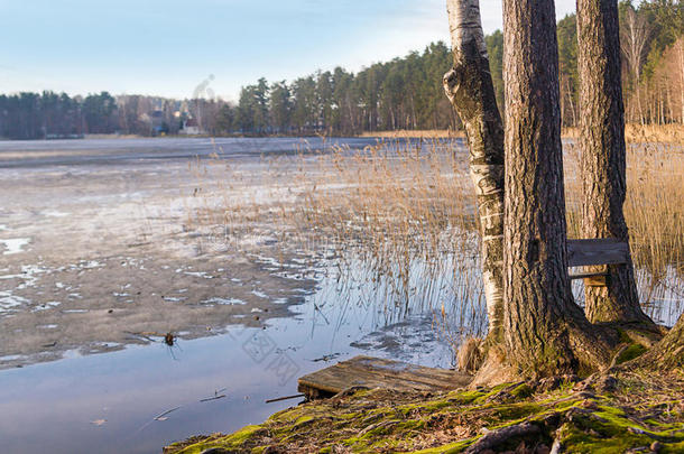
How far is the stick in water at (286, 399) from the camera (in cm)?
473.0
